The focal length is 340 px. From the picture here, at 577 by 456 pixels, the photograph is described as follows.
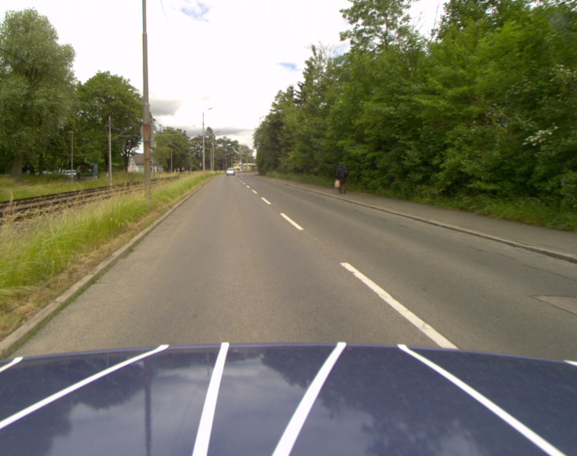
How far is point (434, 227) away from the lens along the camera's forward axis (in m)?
10.1

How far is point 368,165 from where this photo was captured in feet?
59.7

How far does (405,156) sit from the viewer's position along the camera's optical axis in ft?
48.1

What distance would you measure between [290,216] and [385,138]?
7451 mm

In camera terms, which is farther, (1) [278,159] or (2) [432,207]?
(1) [278,159]

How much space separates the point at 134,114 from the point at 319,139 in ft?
106

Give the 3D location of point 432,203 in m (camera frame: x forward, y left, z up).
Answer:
(13.43, -4.93, 0.98)

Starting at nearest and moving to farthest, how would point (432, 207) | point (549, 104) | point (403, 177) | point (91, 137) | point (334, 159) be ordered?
point (549, 104)
point (432, 207)
point (403, 177)
point (334, 159)
point (91, 137)

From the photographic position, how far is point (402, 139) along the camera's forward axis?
14.3 meters

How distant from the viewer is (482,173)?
11.2m

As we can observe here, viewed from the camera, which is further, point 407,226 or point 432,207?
point 432,207

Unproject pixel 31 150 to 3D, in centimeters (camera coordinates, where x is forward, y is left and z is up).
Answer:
(3135, 2710, 779)

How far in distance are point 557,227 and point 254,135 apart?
64359mm

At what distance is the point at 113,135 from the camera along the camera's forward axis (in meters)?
44.0

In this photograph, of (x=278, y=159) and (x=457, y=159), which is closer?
(x=457, y=159)

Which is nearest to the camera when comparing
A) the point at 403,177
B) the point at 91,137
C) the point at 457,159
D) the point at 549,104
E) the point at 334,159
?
the point at 549,104

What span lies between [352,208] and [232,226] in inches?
246

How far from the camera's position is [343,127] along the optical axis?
25.2 metres

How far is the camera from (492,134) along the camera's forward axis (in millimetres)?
11996

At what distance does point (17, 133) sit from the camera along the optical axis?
27.9 meters

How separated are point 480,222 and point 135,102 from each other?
50.2 meters

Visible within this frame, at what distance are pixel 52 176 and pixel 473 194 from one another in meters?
47.0

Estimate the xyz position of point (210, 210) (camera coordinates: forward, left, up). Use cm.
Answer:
(1307, 309, 66)
